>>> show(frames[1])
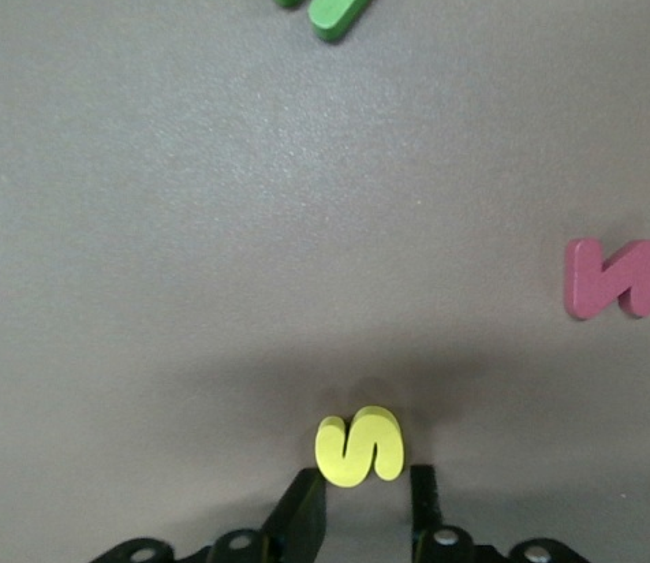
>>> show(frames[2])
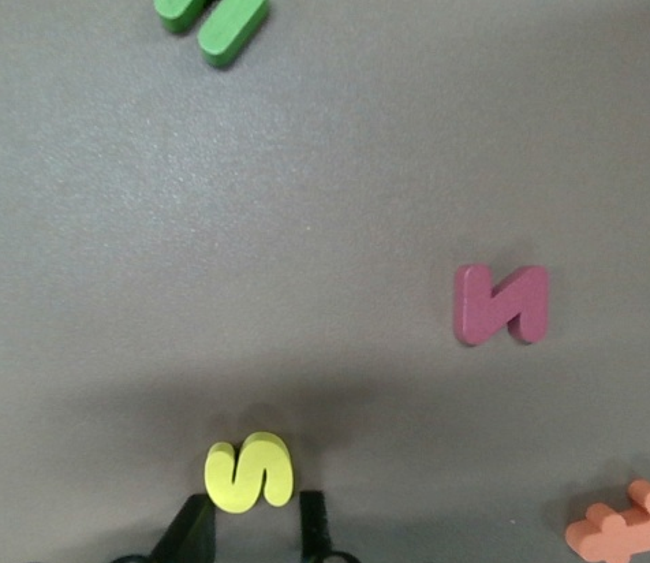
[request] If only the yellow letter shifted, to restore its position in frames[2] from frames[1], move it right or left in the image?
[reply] left
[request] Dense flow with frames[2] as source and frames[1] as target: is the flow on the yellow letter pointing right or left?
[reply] right
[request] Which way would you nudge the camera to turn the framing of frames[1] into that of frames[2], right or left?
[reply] right
